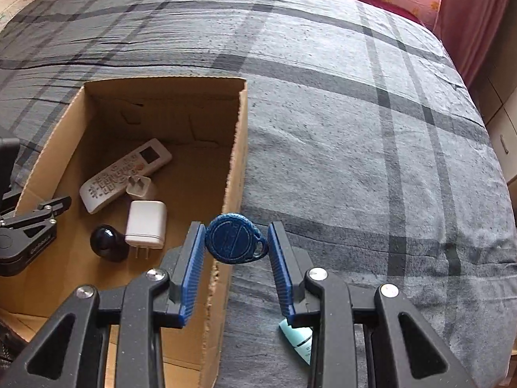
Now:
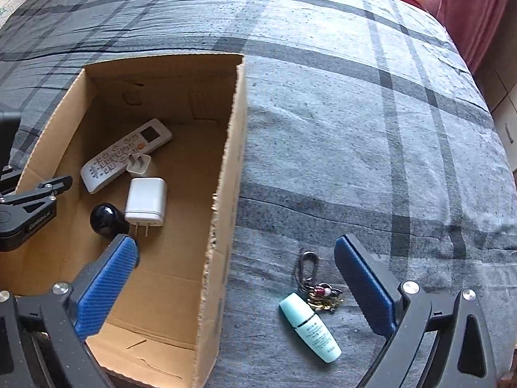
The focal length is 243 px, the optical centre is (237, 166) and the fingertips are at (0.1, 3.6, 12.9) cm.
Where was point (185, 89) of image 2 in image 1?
[185, 110]
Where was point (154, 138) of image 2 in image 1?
[154, 158]
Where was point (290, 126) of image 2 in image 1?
[290, 148]
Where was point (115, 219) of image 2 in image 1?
[115, 241]
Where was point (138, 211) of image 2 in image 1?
[139, 235]
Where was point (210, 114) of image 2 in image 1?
[210, 136]
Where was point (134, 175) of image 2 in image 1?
[134, 197]
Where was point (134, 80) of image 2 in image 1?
[134, 100]
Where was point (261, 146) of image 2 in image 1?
[261, 168]
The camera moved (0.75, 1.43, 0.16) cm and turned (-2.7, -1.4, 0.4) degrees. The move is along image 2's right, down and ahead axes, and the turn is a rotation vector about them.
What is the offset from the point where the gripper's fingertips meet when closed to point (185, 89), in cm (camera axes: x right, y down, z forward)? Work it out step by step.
Match in image 1: (185, 110)
Lens distortion: too large to triangulate
Estimated depth ≈ 28.0 cm
Right of the camera ≈ -6.3 cm
Down from the camera ≈ -9.3 cm
Offset = (right, down, depth) - fingertips = (-6.3, -9.3, 28.0) - (0.1, 3.6, 12.9) = (-6.4, -12.9, 15.1) cm
Would the fingertips close on that exact spot? no
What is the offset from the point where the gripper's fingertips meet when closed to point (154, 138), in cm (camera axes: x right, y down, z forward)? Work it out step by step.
Match in image 1: (154, 158)
Lens distortion: too large to triangulate
Estimated depth ≈ 30.6 cm
Right of the camera ≈ -10.9 cm
Down from the camera ≈ -3.8 cm
Offset = (right, down, depth) - fingertips = (-10.9, -3.8, 30.6) - (0.1, 3.6, 12.9) = (-11.0, -7.4, 17.7) cm
Would the fingertips close on that exact spot? no
